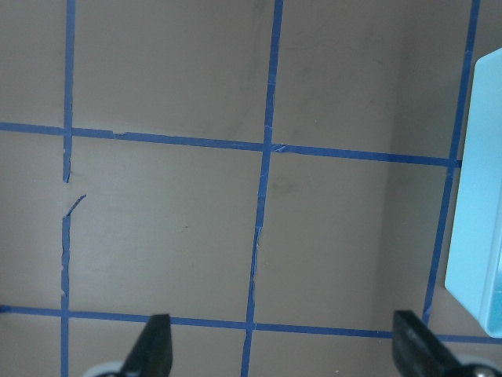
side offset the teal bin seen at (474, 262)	25 cm to the right
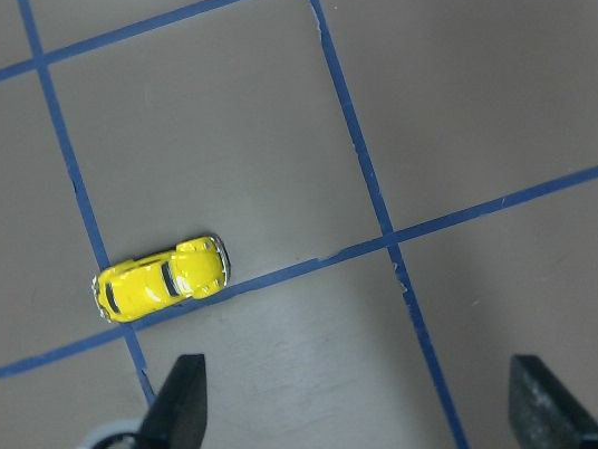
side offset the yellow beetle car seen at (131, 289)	16 cm to the left
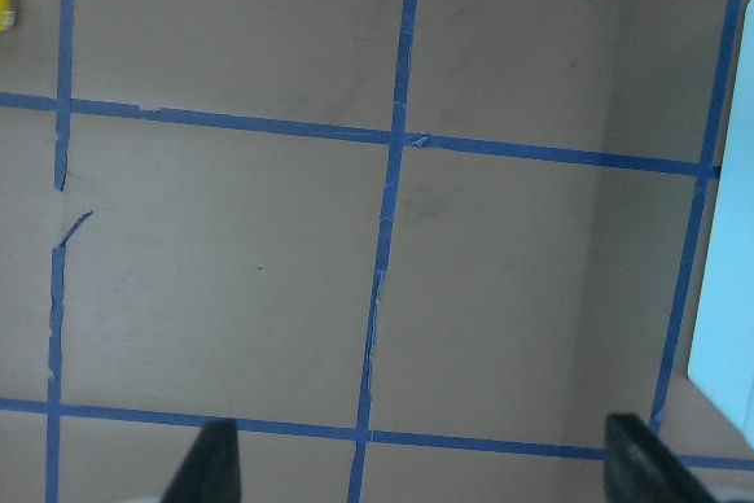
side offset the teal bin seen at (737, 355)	24 cm to the right
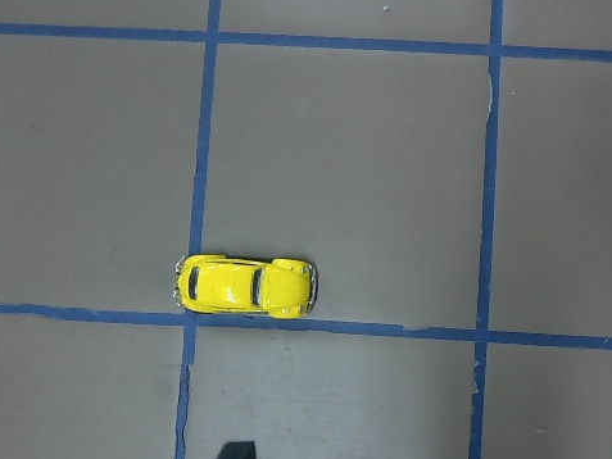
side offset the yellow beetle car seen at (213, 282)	15 cm to the left
